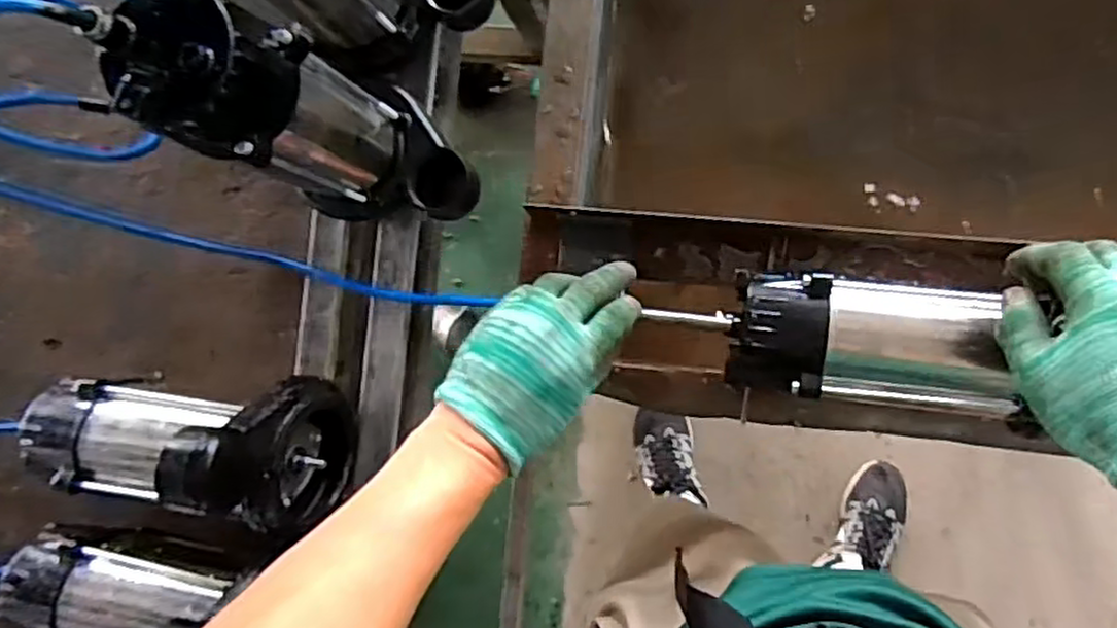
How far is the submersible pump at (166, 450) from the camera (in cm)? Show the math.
Edges: (20, 458), (357, 454)
True span ≈ 25.8 cm
Span in the image = √((357 - 20)² + (458 - 454)²) = 337 px
Focal length ≈ 750 px
Distance = focal length × true span / span in the image = 750 × 25.8 / 337 = 57.4 cm
